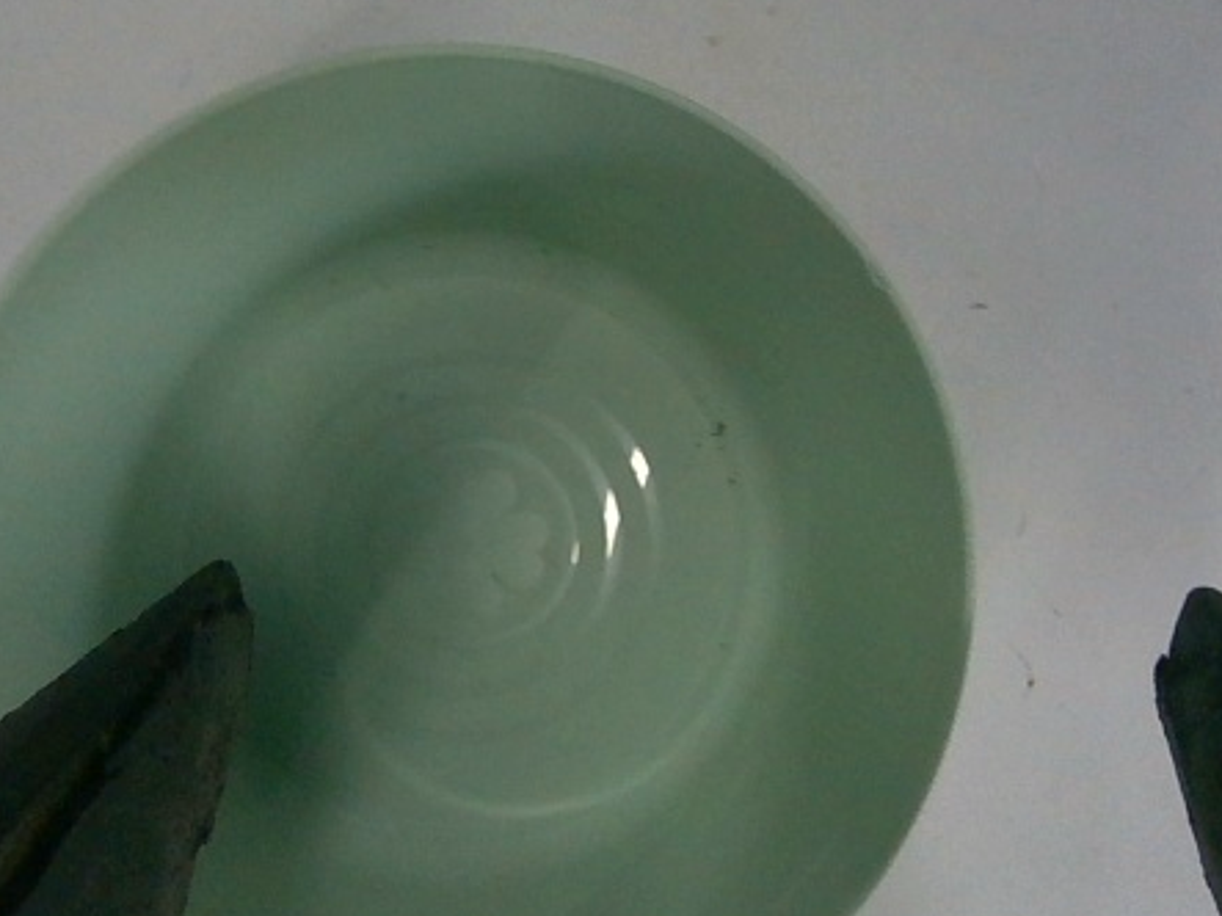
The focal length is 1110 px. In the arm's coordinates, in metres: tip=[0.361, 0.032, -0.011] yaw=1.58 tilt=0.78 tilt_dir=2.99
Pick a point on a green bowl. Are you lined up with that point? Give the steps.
Green bowl: pixel (550, 423)
Going straight down, the gripper lands at: (611, 611)
Error right in the picture ≈ -0.010 m
Error up in the picture ≈ 0.027 m
Picture right, in the arm's axes = (cos(yaw), sin(yaw)) = (cos(1.58), sin(1.58)) = (-0.009, 1.000)
Picture up, in the arm's axes = (-sin(yaw), cos(yaw)) = (-1.000, -0.009)
Move = error right × picture right + error up × picture up = -0.010 × (-0.009, 1.000) + 0.027 × (-1.000, -0.009) = (-0.027, -0.010) m
Goal = tip + move = (0.361, 0.032) + (-0.027, -0.010) = (0.334, 0.022) m
Distance to move = √((-0.027)² + (-0.010)²) = 0.029 m
Lined up (within 0.02 m)? 0.029 ≥ 0.02, so no
